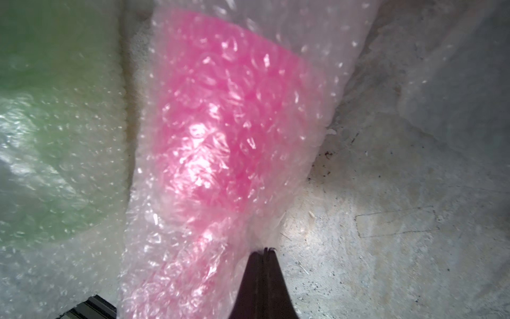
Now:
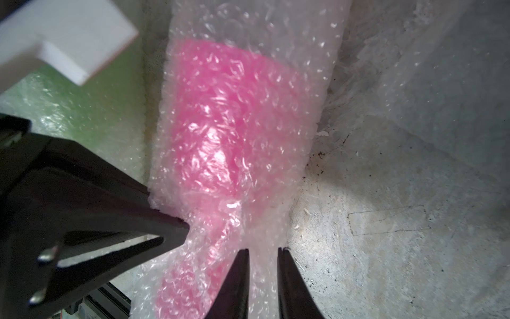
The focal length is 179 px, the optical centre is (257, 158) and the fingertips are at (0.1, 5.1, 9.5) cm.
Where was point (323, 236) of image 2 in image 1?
[328, 239]
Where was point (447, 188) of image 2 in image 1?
[458, 188]
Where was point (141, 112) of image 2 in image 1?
[122, 106]
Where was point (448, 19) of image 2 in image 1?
[480, 12]
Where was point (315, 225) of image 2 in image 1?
[321, 228]
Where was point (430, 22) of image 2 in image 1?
[451, 11]
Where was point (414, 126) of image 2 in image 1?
[428, 124]
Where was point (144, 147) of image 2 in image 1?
[127, 148]
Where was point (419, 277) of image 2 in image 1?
[425, 276]
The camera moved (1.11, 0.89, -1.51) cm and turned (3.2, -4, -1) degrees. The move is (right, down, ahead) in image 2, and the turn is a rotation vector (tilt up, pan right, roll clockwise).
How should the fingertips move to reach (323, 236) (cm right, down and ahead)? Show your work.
In image 1: (328, 239)
Lens distortion: small
Corrected for the turn = (328, 239) rotated by (-3.2, 4, 1) degrees = (344, 256)
Shift in x = 344 - 323 = 21 px
Pixels from centre = 344 - 257 = 87 px
Depth = (focal length × move right - pixels from centre × move ahead) / shift = (179 × 1.11 - 87 × (-1.51)) / 21 = (198.69 - (-131.37)) / 21 = 330.06 / 21 = 15.7 cm
Right of the camera ≈ 5.7 cm
Down from the camera ≈ 6.4 cm
From the fingertips = (right, down, depth) - fingertips = (5.7, 6.4, 15.7) - (0.1, 5.1, 9.5) = (5.6, 1.3, 6.2) cm
Between the fingers? no
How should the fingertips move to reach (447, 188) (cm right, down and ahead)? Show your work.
In image 1: (458, 188)
Lens distortion: small
Corrected for the turn = (458, 188) rotated by (-3.2, 4, 1) degrees = (491, 206)
Shift in x = 491 - 447 = 44 px
Pixels from centre = 491 - 257 = 234 px
Depth = (focal length × move right - pixels from centre × move ahead) / shift = (179 × 1.11 - 234 × (-1.51)) / 44 = (198.69 - (-353.34)) / 44 = 552.03 / 44 = 12.5 cm
Right of the camera = (x - centre x) × depth / focal length = (447 - 257) × 12.5 / 179 = 13.3 cm
Down from the camera = (y - centre y) × depth / focal length = (188 - 158) × 12.5 / 179 = 2.1 cm
From the fingertips = (right, down, depth) - fingertips = (13.3, 2.1, 12.5) - (0.1, 5.1, 9.5) = (13.2, -3.0, 3.0) cm
Between the fingers? no
